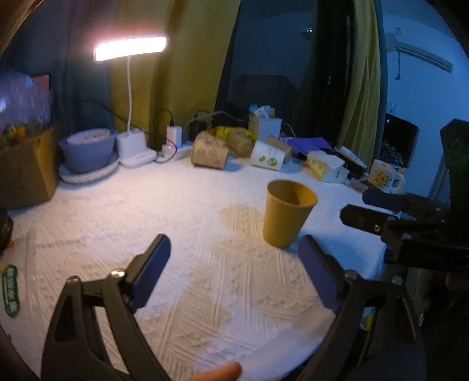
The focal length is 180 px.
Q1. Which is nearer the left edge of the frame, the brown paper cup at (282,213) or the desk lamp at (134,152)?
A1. the desk lamp

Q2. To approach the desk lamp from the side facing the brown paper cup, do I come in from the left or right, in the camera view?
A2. right

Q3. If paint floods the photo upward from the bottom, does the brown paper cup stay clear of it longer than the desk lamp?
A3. no

